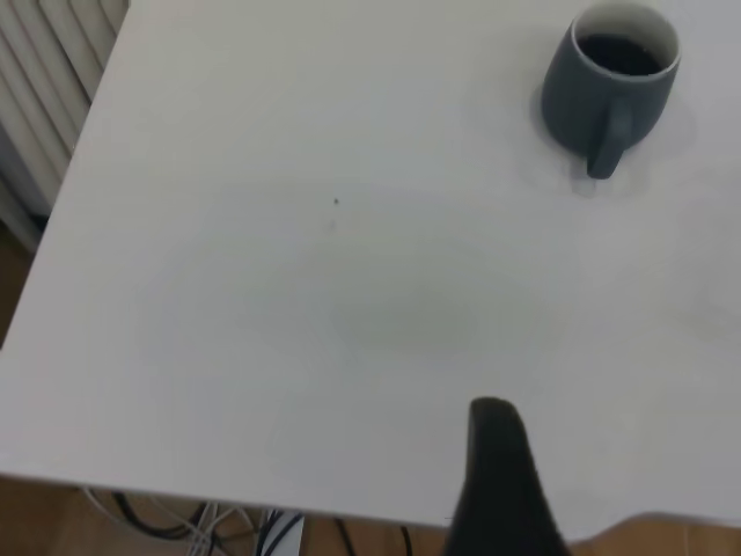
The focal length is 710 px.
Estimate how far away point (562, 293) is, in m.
0.51
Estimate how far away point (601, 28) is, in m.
0.55
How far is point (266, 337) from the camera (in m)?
0.49
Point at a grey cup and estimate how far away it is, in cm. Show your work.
Pixel: (610, 85)
Opposite edges: (553, 59), (661, 113)
Span in pixels = sqrt((661 - 553)^2 + (113 - 59)^2) = 121 px
Actual span ≈ 8.9 cm
Depth = focal length * actual span / span in pixels = 710 * 8.9 / 121 = 52.2 cm
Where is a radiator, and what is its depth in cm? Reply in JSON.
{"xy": [46, 70], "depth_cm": 93.9}
